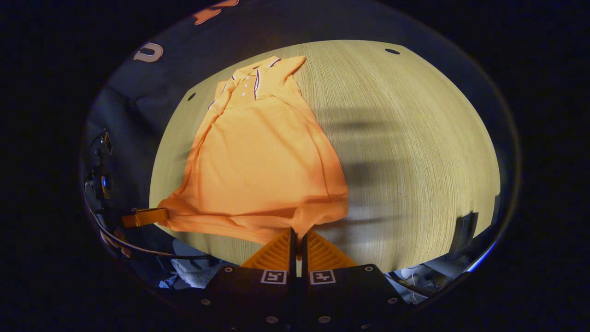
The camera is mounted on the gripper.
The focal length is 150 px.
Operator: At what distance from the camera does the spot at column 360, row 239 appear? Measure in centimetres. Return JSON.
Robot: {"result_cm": 16.1}
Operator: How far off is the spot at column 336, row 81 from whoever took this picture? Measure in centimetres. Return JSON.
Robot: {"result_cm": 25.0}
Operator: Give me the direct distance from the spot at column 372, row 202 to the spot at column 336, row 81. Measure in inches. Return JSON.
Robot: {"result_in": 10.5}
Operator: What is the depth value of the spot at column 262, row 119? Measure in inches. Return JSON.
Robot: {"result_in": 10.2}
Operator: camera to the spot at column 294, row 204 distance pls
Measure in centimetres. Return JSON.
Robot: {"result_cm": 19.1}
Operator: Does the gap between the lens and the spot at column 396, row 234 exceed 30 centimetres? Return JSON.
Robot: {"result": false}
